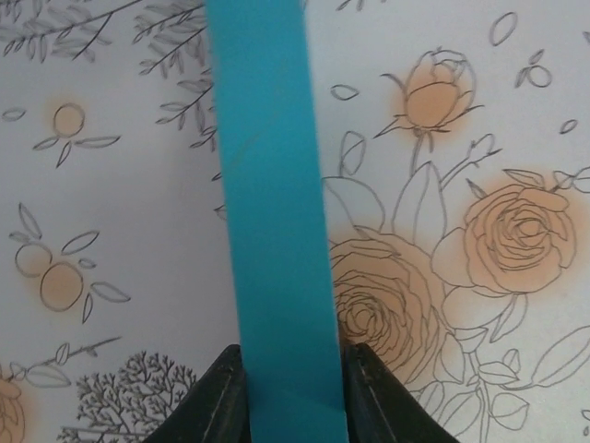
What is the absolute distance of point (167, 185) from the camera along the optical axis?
0.10 metres

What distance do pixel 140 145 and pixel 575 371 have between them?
0.392ft

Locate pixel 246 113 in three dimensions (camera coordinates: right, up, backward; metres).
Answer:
(-0.009, 0.021, -0.078)

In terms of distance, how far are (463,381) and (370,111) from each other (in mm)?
69

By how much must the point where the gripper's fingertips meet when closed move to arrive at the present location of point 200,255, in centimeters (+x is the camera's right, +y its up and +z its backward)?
(-2.4, 2.6, -0.4)

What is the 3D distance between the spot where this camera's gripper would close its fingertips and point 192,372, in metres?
0.03

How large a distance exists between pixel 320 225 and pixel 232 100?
0.03 meters

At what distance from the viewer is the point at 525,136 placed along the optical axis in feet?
0.31

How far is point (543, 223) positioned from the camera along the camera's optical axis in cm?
9.5

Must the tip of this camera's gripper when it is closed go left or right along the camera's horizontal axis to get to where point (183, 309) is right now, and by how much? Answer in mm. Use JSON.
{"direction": "left", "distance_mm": 29}

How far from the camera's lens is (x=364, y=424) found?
69 mm

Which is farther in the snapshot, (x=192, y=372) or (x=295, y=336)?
(x=192, y=372)

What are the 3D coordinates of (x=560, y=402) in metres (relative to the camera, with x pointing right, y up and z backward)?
(0.064, -0.044, -0.097)

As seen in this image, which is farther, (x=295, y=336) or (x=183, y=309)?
(x=183, y=309)

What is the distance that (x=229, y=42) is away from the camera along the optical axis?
78 mm

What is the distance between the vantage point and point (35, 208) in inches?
3.96

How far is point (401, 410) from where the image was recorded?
61mm

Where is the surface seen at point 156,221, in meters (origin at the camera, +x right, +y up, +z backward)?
(-0.035, 0.000, -0.099)

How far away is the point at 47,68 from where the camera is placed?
0.10m

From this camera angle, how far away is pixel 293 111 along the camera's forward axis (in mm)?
78

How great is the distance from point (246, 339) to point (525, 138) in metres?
0.08

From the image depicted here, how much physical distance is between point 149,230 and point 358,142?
0.183 ft

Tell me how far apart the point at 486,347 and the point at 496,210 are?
1.30 inches
